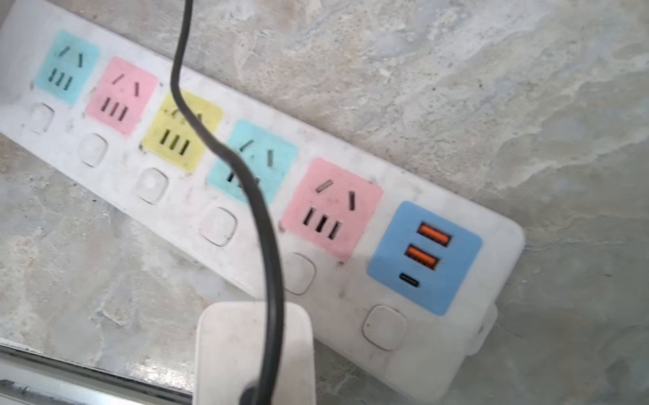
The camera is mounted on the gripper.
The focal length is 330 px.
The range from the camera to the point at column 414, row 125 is 0.191 meters.
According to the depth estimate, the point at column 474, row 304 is 0.139 meters from the camera.
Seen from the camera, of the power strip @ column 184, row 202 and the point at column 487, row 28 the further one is the point at column 487, row 28.
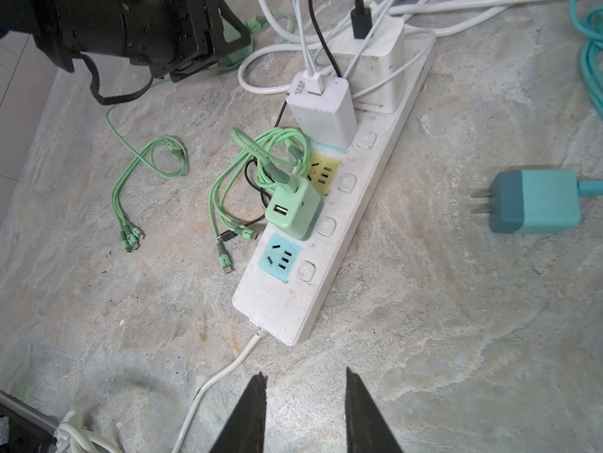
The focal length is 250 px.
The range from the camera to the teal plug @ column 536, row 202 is 0.180 meters.
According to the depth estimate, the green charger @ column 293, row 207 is 0.197 meters from the camera.
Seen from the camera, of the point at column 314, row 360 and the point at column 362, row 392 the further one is the point at column 314, row 360.
